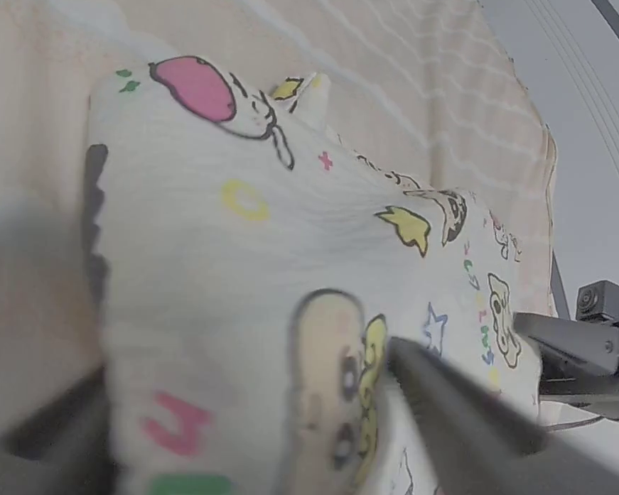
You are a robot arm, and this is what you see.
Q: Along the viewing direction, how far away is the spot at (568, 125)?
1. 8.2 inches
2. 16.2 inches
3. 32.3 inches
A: 3
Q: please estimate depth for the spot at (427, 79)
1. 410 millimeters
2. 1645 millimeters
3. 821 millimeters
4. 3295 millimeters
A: 1
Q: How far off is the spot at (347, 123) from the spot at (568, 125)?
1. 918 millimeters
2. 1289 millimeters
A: 1
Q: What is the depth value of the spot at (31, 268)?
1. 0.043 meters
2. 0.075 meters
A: 2
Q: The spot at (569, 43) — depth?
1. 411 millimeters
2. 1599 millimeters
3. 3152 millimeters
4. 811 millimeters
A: 4
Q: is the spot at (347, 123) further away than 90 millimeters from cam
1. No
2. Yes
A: 2
